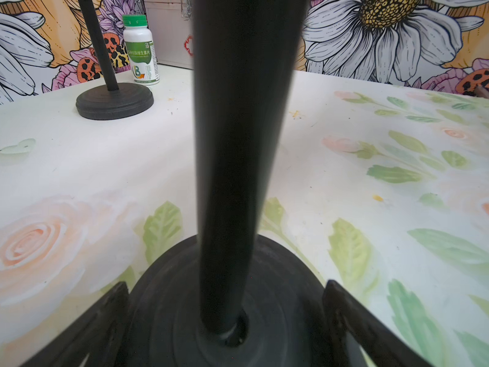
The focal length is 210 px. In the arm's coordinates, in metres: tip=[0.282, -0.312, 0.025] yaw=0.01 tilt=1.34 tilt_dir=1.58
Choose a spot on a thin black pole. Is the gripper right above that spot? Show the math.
Thin black pole: at (246, 32)
Where the gripper would land: (229, 294)
Error right in the image ~ 0.000 m
Error up in the image ~ -0.004 m
Image right, in the arm's axes = (cos(yaw), sin(yaw)) = (cos(0.01), sin(0.01)) = (1.000, 0.010)
Image up, in the arm's axes = (-sin(yaw), cos(yaw)) = (-0.010, 1.000)
Move = error right * image right + error up * image up = 0.000 * (1.000, 0.010) + (-0.004) * (-0.010, 1.000) = (0.000, -0.004) m
Target = tip + move = (0.282, -0.312) + (0.000, -0.004) = (0.282, -0.316) m
Distance to move = sqrt(0.000**2 + (-0.004)**2) = 0.004 m
Lined up (within 0.02 m)? 0.004 < 0.02, so yes
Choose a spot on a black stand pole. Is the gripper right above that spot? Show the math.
Black stand pole: at (115, 101)
Where the gripper would land: (229, 294)
Error right in the image ~ -0.171 m
Error up in the image ~ 0.269 m
Image right, in the arm's axes = (cos(yaw), sin(yaw)) = (cos(0.01), sin(0.01)) = (1.000, 0.010)
Image up, in the arm's axes = (-sin(yaw), cos(yaw)) = (-0.010, 1.000)
Move = error right * image right + error up * image up = -0.171 * (1.000, 0.010) + 0.269 * (-0.010, 1.000) = (-0.174, 0.267) m
Target = tip + move = (0.282, -0.312) + (-0.174, 0.267) = (0.108, -0.045) m
Distance to move = sqrt((-0.174)**2 + 0.267**2) = 0.319 m
Lined up (within 0.02 m)? 0.319 >= 0.02, so no
